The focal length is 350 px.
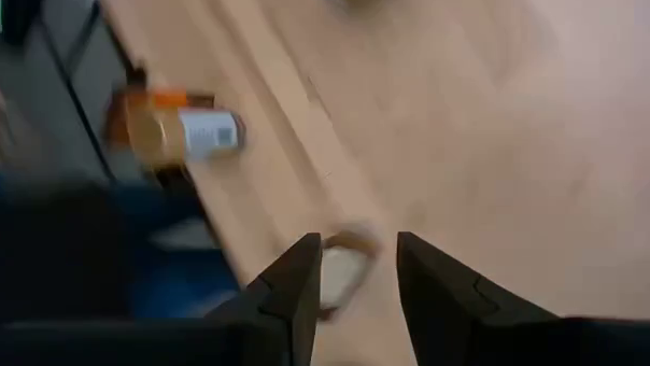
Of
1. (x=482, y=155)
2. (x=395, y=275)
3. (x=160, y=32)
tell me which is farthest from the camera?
(x=160, y=32)

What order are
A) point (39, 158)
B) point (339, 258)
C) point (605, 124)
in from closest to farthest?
point (605, 124)
point (339, 258)
point (39, 158)

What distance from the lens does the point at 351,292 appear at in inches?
14.96

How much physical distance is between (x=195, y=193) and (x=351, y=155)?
0.831 ft

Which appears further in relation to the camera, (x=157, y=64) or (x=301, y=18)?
(x=157, y=64)

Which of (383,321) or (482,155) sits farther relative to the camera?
(383,321)

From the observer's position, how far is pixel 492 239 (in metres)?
0.30

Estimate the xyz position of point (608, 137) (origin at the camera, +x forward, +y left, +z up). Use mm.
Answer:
(245, -202, 32)

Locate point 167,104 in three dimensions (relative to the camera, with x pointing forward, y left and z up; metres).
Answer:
(0.374, 0.169, 0.084)

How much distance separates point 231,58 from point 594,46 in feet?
1.14

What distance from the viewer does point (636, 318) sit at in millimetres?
254

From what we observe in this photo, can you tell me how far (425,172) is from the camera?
0.32 m

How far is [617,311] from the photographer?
0.26 m

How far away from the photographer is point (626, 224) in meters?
0.25

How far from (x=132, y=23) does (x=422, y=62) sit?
1.404ft

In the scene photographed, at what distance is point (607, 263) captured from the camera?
0.26 m

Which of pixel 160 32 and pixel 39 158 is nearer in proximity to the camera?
pixel 160 32

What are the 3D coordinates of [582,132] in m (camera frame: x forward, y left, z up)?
(0.252, -0.188, 0.037)

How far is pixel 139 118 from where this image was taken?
0.34m

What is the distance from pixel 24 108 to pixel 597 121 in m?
3.45

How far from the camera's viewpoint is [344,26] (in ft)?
1.10

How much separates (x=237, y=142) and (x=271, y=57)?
0.10 m

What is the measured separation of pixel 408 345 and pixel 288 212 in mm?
191
